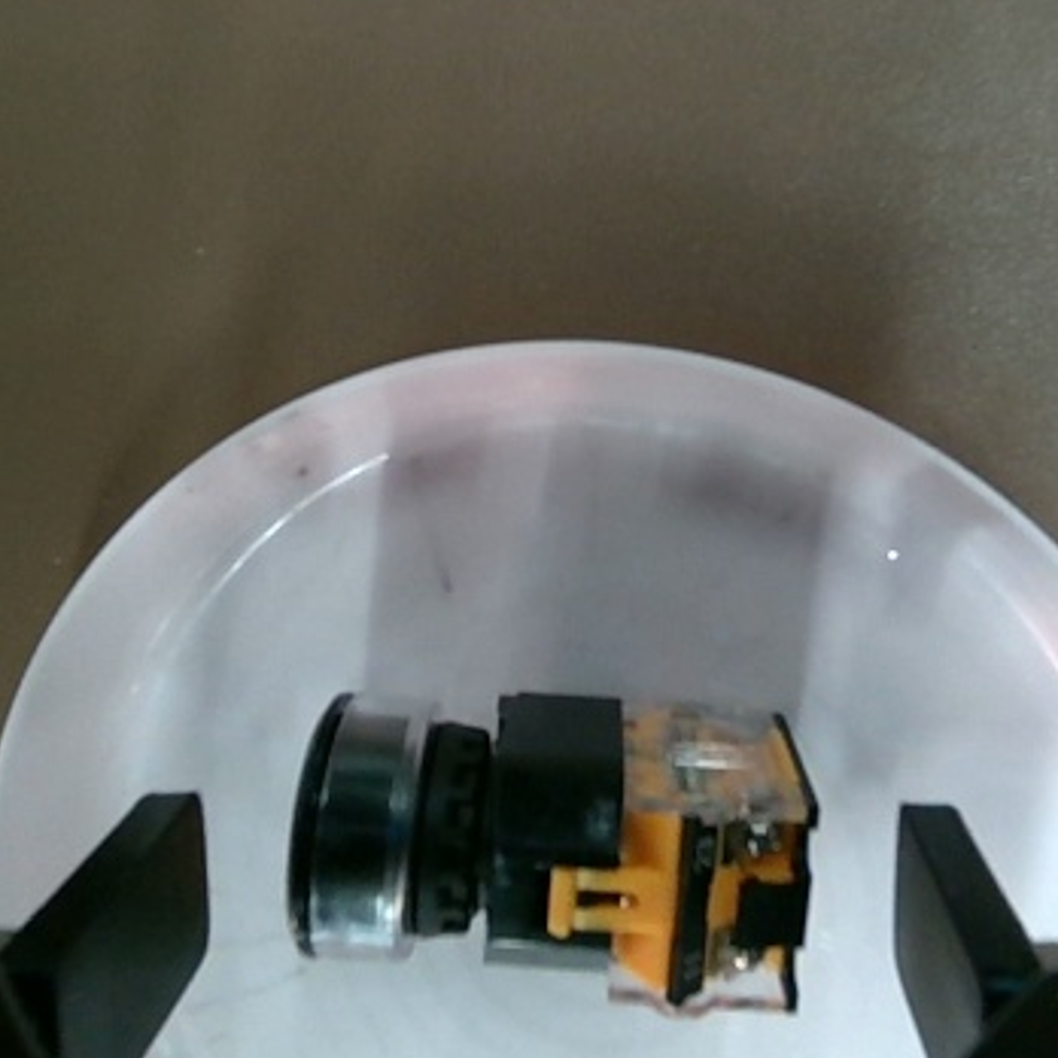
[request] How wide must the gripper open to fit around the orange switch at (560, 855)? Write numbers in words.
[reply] three centimetres
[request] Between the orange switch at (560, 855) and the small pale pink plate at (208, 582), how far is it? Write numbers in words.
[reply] seven centimetres
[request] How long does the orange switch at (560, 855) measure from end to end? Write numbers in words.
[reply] seven centimetres
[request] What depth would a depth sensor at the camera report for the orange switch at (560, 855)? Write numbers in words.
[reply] fifteen centimetres
